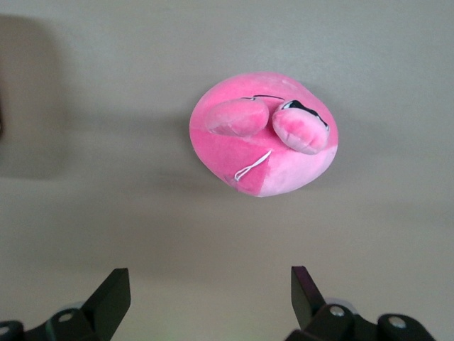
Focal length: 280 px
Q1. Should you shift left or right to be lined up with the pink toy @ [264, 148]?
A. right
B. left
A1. A

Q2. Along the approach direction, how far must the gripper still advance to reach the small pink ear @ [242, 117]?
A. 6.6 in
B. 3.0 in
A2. B

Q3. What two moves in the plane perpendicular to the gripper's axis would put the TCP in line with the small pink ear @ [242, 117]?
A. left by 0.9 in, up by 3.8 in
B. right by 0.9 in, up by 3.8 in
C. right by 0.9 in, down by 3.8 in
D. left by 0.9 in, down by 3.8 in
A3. B

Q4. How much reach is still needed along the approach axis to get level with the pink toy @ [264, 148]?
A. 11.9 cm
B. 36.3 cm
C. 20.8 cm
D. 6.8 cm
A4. A

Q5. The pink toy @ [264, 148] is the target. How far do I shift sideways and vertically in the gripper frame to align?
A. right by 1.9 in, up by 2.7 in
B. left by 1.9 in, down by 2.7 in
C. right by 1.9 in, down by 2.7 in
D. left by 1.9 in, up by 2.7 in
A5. A

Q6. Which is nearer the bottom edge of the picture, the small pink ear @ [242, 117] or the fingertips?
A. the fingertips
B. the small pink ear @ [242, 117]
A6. A

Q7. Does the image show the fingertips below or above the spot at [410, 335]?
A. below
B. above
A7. B

